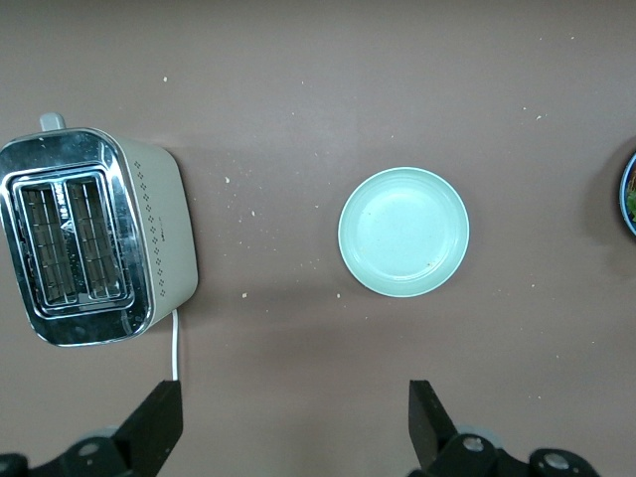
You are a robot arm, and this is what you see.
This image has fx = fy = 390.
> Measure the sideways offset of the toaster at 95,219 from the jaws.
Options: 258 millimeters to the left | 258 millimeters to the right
258 millimeters to the left
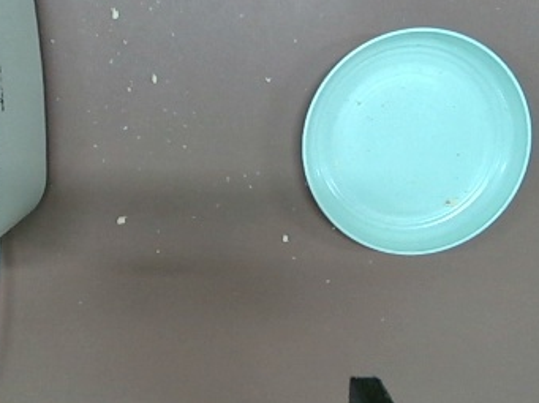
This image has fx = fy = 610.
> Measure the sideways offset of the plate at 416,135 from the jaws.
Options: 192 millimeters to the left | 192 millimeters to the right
192 millimeters to the right
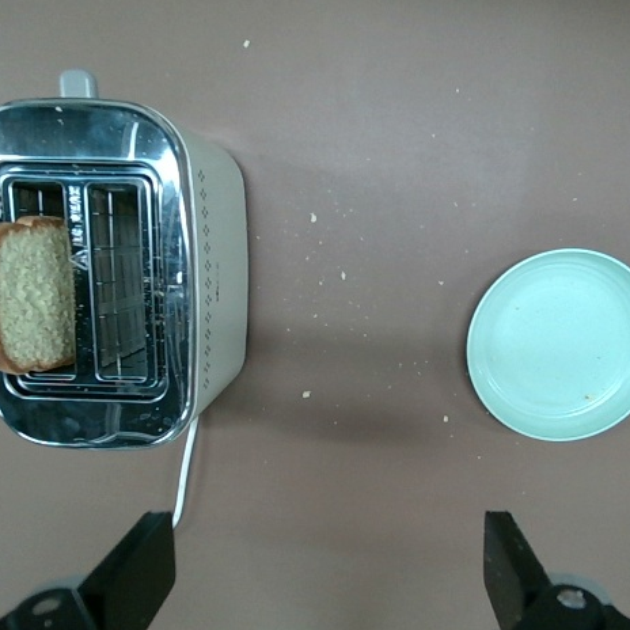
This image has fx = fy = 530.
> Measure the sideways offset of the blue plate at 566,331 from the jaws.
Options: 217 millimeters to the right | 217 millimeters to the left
217 millimeters to the right
